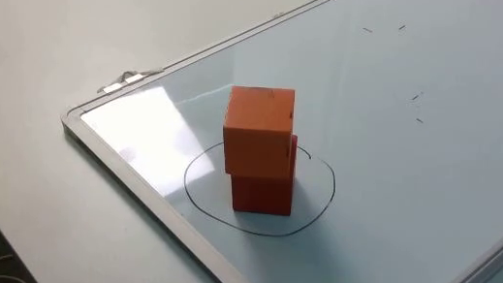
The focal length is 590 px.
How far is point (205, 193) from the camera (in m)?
0.529
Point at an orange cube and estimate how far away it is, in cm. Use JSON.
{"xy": [259, 113], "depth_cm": 44.1}
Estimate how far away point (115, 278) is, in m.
0.476
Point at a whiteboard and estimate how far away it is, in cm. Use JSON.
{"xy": [423, 128], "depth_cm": 58.8}
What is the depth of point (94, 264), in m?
0.485
